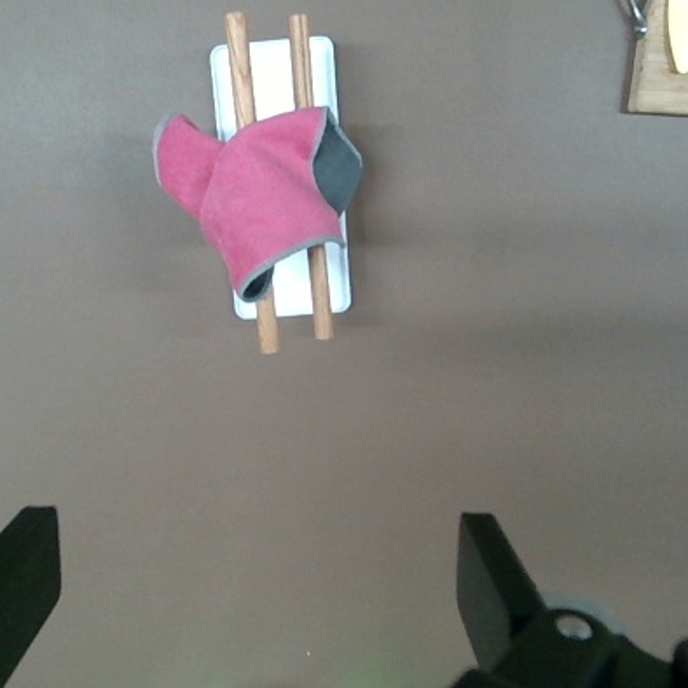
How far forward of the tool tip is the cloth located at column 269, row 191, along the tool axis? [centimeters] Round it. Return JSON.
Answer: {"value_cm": 30}
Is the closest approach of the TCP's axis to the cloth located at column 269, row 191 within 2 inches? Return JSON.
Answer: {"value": false}
